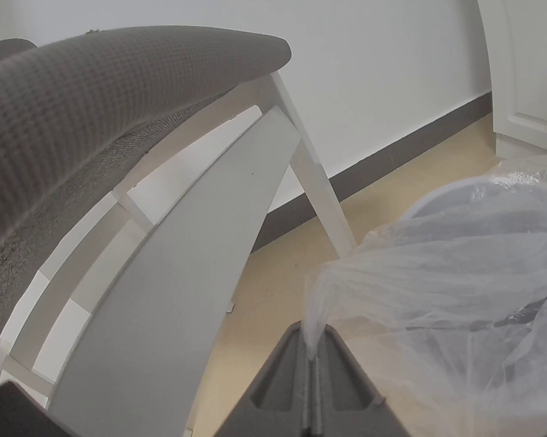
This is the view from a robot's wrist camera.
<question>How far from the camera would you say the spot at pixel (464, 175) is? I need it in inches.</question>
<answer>18.1 inches</answer>
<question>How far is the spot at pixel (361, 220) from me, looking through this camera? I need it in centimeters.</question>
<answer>56.4 centimeters</answer>
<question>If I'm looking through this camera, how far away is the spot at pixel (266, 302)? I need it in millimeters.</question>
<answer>536 millimeters</answer>
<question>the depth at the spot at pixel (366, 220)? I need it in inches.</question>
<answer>21.8 inches</answer>
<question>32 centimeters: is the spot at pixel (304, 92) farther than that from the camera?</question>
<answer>yes</answer>
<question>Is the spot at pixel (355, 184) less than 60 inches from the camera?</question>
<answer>yes</answer>
